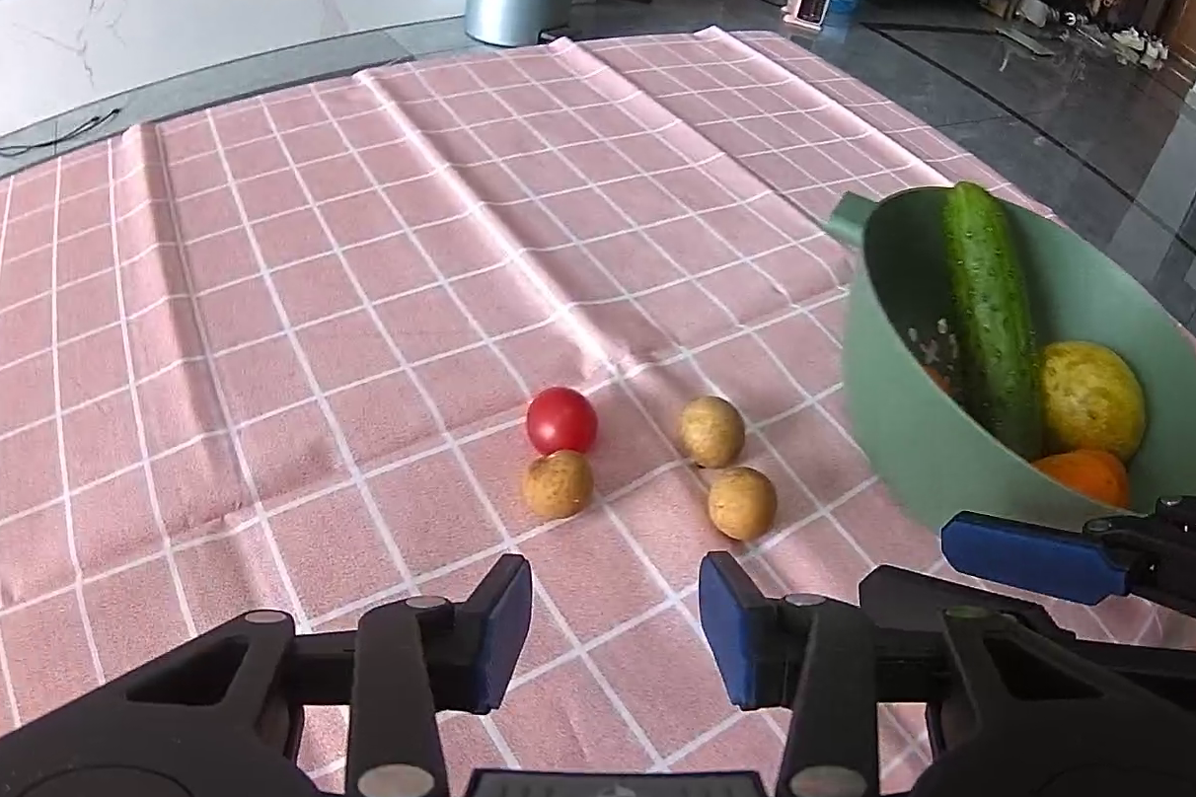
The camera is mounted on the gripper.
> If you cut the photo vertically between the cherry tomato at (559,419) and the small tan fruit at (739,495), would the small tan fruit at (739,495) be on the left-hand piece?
No
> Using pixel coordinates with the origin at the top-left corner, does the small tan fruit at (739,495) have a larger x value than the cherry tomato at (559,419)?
Yes
